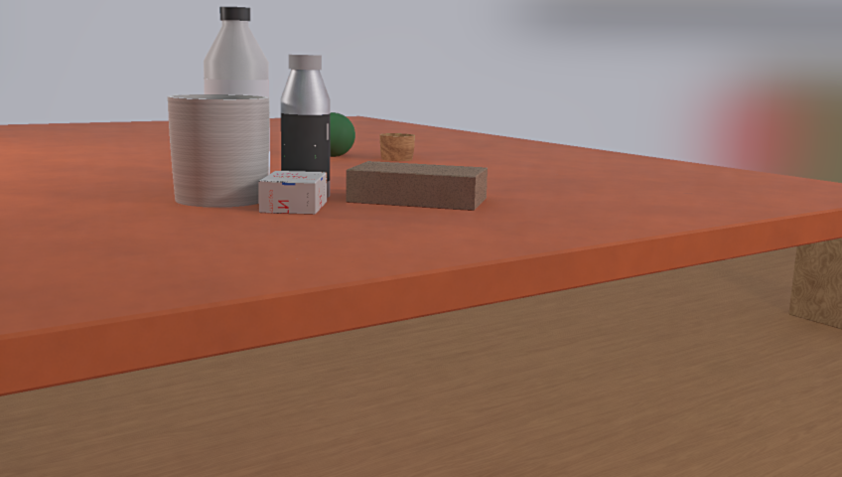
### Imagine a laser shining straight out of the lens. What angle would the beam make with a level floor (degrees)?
12 deg

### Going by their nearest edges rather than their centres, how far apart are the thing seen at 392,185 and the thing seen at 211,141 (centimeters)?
7 cm

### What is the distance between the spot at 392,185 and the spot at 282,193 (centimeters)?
10 cm

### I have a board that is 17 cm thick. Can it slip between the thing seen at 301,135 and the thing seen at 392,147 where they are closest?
yep

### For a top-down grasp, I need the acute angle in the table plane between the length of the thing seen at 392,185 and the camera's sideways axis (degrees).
13 deg

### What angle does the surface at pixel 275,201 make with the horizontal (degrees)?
90 deg

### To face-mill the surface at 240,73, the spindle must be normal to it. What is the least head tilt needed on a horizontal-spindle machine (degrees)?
0 deg

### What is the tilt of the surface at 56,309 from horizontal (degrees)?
0 deg

